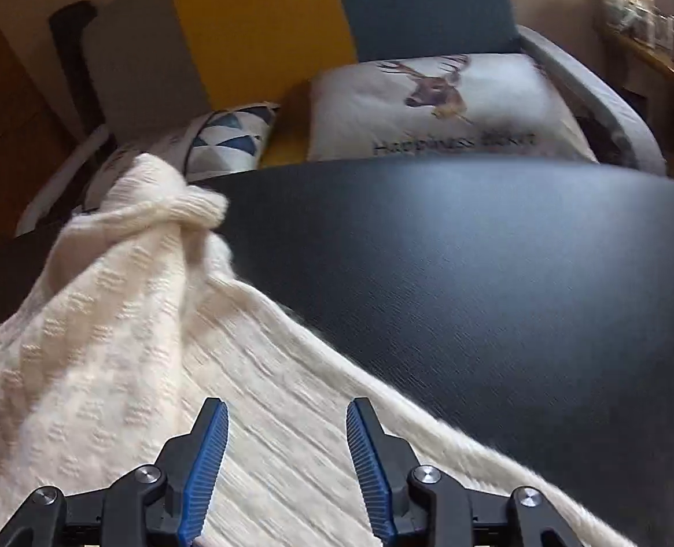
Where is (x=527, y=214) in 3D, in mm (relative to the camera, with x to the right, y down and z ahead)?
(139, -45, 230)

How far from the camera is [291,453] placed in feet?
0.487

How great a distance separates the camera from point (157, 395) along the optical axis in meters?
0.159

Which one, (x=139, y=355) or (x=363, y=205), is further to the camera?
(x=363, y=205)

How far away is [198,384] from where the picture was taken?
0.571 feet

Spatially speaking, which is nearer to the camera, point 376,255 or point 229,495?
point 229,495

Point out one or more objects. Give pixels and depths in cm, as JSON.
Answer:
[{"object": "stag-print cushion", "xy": [434, 103], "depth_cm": 51.6}]

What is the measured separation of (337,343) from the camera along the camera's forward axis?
0.593 ft

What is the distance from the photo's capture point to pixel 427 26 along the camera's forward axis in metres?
0.601

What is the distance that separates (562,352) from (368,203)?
0.158 meters

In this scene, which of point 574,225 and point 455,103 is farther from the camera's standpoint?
point 455,103

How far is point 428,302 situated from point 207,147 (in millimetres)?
519

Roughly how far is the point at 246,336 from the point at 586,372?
0.634ft

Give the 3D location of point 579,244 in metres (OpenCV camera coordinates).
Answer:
(0.174, -0.025, 0.211)

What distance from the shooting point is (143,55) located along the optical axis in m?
0.704

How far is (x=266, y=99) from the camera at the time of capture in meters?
0.770

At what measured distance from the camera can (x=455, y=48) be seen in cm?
62.0

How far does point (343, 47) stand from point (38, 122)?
127.7 centimetres
